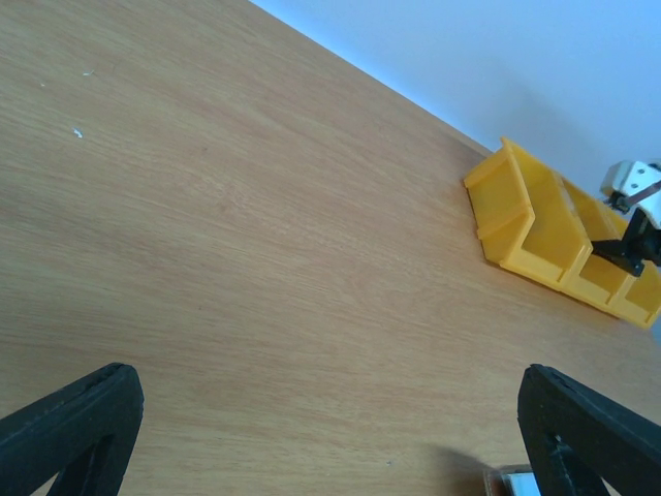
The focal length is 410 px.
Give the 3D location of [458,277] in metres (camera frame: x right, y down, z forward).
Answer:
(0.147, 0.036, 0.453)

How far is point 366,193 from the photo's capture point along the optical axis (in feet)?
1.422

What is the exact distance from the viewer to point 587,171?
2.631ft

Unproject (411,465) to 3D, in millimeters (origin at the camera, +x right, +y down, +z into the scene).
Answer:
(62, 163, 296)

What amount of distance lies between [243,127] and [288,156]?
5.0 centimetres

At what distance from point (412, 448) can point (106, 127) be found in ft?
1.082

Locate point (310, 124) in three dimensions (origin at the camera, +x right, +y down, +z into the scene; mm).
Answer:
(-18, -131, 439)

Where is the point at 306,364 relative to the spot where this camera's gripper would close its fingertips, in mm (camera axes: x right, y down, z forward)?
(-16, 51, 194)

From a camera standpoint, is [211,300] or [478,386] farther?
[478,386]

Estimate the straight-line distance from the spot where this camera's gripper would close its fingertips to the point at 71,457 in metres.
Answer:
0.052

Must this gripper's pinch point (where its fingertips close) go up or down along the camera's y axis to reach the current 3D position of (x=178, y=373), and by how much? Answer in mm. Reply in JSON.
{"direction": "down", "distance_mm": 42}

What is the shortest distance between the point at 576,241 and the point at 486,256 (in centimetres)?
12.5

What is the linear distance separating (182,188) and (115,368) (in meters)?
0.237

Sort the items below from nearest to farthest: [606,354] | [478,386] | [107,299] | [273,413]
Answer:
[107,299]
[273,413]
[478,386]
[606,354]

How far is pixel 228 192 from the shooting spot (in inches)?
12.90

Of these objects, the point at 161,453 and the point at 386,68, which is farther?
the point at 386,68

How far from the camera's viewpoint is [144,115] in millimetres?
317

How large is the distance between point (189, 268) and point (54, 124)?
133mm

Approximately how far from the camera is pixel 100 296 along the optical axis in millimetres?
235

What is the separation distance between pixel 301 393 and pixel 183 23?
0.371 meters

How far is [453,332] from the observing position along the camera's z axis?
40.1 cm

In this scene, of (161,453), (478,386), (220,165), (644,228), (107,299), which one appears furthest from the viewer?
(644,228)

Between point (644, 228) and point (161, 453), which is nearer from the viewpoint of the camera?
point (161, 453)

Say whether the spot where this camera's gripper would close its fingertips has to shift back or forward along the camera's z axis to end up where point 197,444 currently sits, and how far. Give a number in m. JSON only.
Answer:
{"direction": "forward", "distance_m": 0.129}

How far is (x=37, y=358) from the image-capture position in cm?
20.3

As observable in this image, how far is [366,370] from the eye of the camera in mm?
316

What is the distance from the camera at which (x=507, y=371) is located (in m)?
0.420
